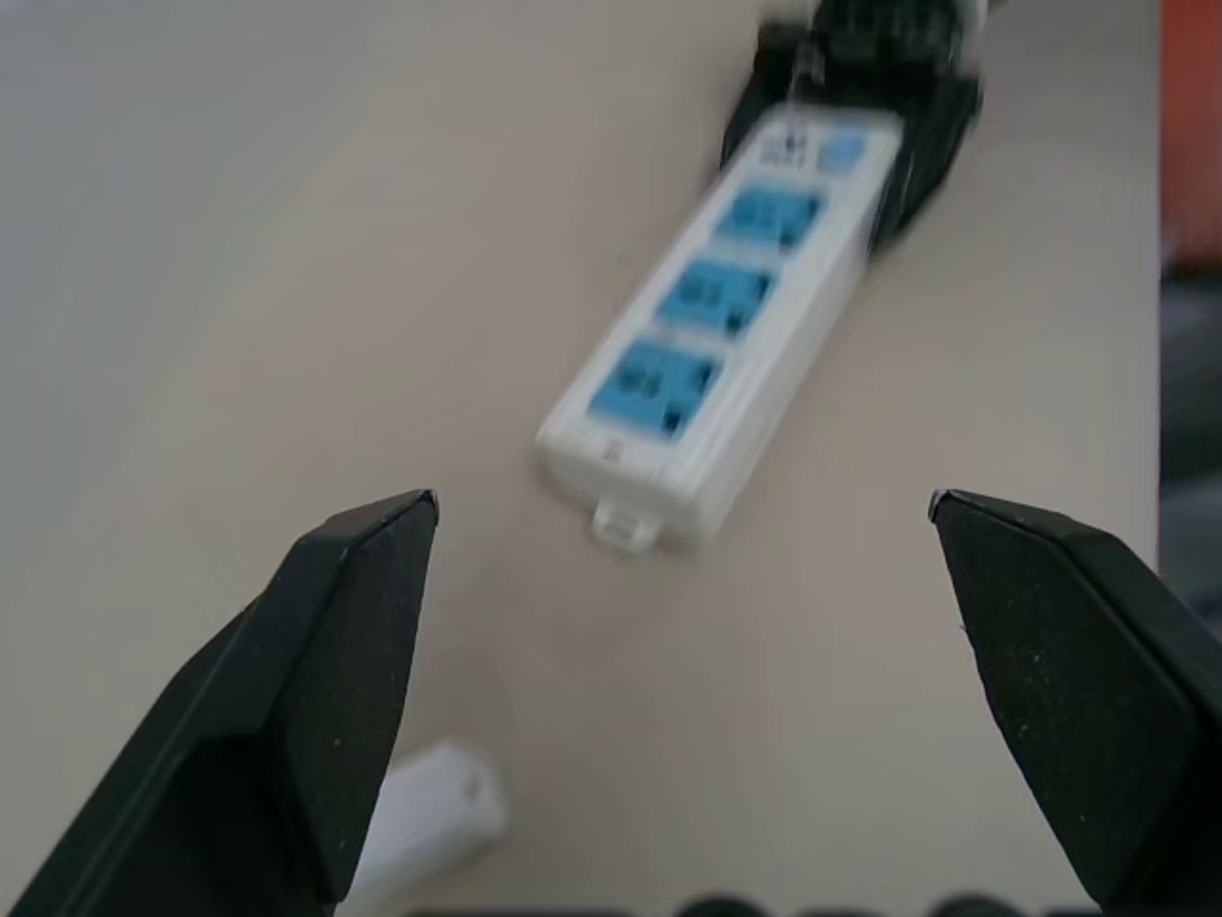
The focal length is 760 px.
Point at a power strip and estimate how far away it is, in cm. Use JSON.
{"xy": [669, 419], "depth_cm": 22.0}
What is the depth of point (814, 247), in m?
0.25
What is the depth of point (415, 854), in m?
0.19
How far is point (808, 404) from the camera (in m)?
0.27
